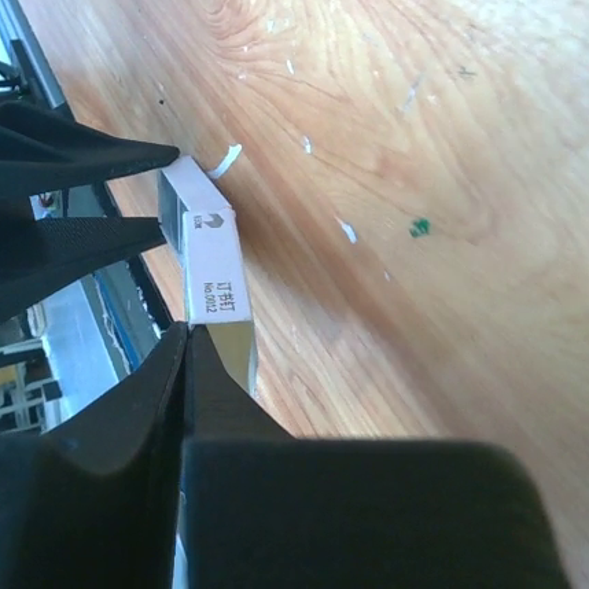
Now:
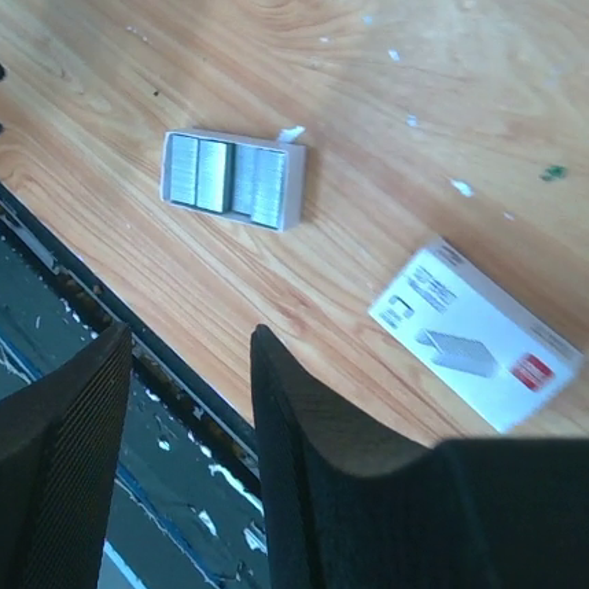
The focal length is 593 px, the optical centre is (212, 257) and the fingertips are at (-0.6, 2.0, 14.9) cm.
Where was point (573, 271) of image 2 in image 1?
[445, 361]
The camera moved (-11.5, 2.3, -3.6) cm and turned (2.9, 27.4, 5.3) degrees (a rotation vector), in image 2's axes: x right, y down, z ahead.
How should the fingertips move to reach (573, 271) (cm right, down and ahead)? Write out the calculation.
Match in image 1: (445, 361)
Lens distortion: small
With the camera's turn undone = (445, 361) rotated by (-2.9, -27.4, -5.3) degrees = (161, 377)
Shift in x = 161 - 573 = -412 px
Pixels from centre = 161 - 212 = -51 px
Depth = (focal length × move right - pixels from centre × move ahead) / shift = (593 × (-11.5) - (-51) × (-3.6)) / (-412) = (-6819.5 - 183.6) / (-412) = -7003.1 / (-412) = 17.0 cm
Right of the camera = (x - centre x) × depth / focal length = (573 - 212) × 17.0 / 593 = 10.3 cm
Down from the camera = (y - centre y) × depth / focal length = (271 - 257) × 17.0 / 593 = 0.4 cm
Offset = (right, down, depth) - fingertips = (10.3, 0.4, 17.0) - (-0.6, 2.0, 14.9) = (10.9, -1.6, 2.1) cm
If I closed now, would that point be between the fingertips? no
